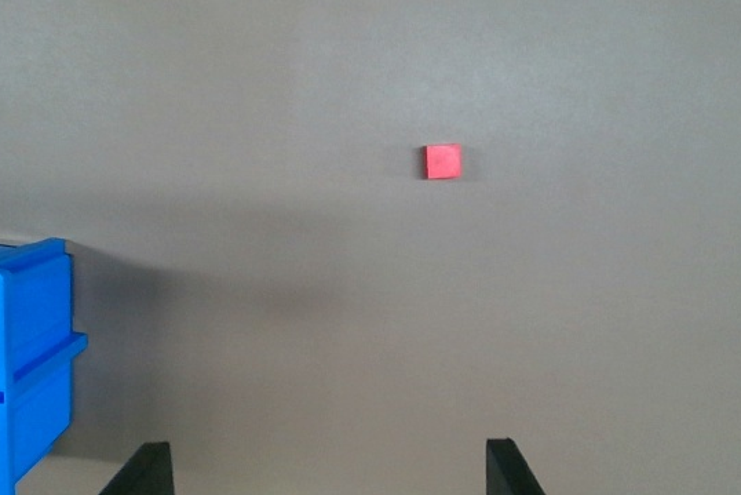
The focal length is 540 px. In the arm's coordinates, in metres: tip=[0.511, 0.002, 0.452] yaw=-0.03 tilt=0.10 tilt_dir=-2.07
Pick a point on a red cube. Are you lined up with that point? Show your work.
Red cube: pixel (442, 163)
Going straight down, the gripper lands at: (369, 228)
Error right in the image ≈ 0.079 m
Error up in the image ≈ 0.073 m
Image right, in the arm's axes = (cos(yaw), sin(yaw)) = (cos(-0.03), sin(-0.03)) = (1.000, -0.030)
Image up, in the arm's axes = (-sin(yaw), cos(yaw)) = (0.030, 1.000)
Move = error right × image right + error up × image up = 0.079 × (1.000, -0.030) + 0.073 × (0.030, 1.000) = (0.081, 0.071) m
Target = tip + move = (0.511, 0.002) + (0.081, 0.071) = (0.592, 0.073) m
Length of the move = √(0.081² + 0.071²) = 0.108 m
Lined up (within 0.02 m)? 0.108 ≥ 0.02, so no
